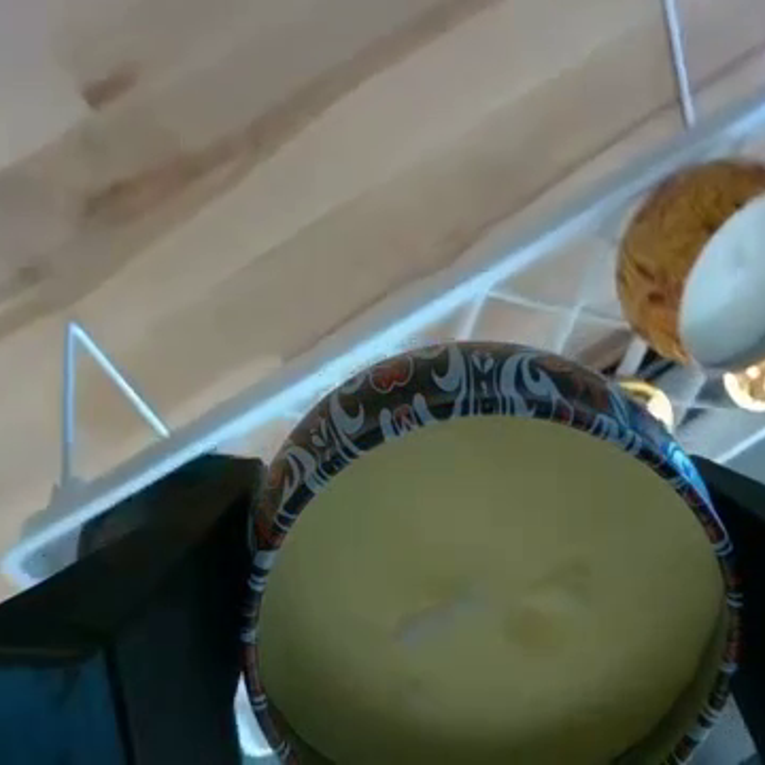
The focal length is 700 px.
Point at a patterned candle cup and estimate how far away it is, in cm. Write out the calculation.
Pixel: (494, 604)
Opposite edges: (256, 553), (729, 553)
Span in pixels = 729 − 256 = 473 px
True span ≈ 5.7 cm
Distance from the camera = focal length × true span ÷ span in pixels = 700 × 5.7 ÷ 473 = 8.4 cm
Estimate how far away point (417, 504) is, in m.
0.084
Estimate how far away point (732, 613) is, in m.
0.083
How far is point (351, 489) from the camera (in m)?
0.083
